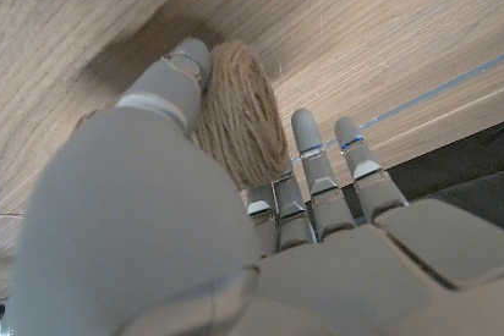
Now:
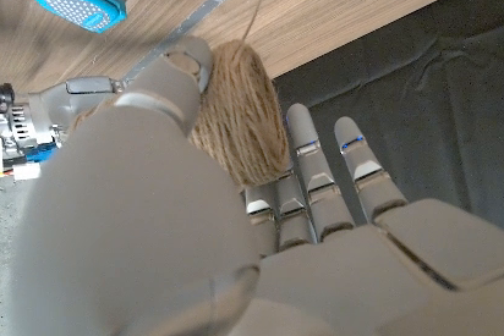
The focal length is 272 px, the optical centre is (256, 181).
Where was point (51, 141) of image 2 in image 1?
out of view
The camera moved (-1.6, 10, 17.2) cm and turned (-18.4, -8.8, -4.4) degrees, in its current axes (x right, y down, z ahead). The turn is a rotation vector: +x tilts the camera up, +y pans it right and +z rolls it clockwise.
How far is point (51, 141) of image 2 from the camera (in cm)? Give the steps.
Same point in image 1: out of view, so can't triangulate
Estimated depth ≈ 27.9 cm
